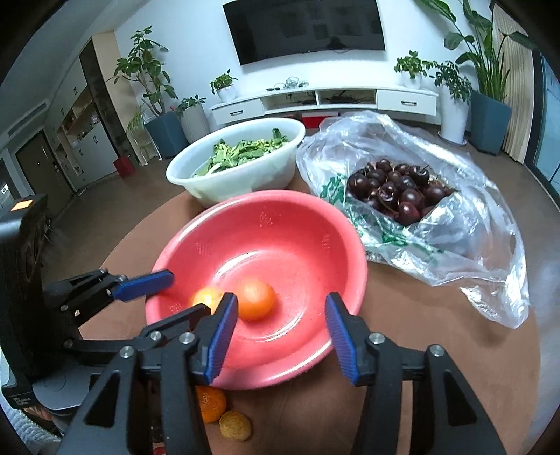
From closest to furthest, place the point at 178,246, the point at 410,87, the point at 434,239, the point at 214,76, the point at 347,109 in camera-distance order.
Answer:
the point at 434,239 < the point at 178,246 < the point at 410,87 < the point at 347,109 < the point at 214,76

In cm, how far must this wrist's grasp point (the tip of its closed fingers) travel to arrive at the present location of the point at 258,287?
5.8

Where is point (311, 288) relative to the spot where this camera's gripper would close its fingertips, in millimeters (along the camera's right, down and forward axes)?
(29, 8, 77)

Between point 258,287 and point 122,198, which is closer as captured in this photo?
point 258,287

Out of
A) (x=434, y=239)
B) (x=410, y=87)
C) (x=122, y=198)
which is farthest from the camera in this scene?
(x=122, y=198)

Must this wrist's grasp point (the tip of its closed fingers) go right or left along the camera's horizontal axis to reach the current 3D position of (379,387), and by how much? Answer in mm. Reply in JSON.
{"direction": "right", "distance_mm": 30}

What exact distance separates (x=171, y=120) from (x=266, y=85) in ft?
3.728

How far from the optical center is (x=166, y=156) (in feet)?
7.460

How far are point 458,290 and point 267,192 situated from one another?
242 mm

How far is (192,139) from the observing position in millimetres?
2117

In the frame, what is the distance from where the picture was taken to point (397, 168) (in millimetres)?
260

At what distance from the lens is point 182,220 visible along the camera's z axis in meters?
0.347

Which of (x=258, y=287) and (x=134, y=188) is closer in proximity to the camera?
(x=258, y=287)

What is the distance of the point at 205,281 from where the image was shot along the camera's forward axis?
231mm

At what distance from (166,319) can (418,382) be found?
141 millimetres

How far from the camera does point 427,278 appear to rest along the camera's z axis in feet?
0.510

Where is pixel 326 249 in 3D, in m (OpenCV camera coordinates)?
(0.044, 0.006, 0.203)

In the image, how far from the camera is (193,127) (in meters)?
1.991

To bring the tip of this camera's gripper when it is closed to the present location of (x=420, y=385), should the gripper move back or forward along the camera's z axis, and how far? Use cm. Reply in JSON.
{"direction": "back", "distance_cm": 7.2}

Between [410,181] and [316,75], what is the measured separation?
2.028 m

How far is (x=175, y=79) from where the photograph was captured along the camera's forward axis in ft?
5.655

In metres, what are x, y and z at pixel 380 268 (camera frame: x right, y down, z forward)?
(0.105, 0.026, 0.209)

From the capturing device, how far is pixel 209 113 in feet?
6.728

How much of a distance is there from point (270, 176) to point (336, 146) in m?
0.098

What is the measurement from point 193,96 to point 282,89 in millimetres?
1063

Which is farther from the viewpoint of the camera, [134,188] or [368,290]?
[134,188]

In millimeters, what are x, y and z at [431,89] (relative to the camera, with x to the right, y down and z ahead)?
(1275, -1309, 1119)
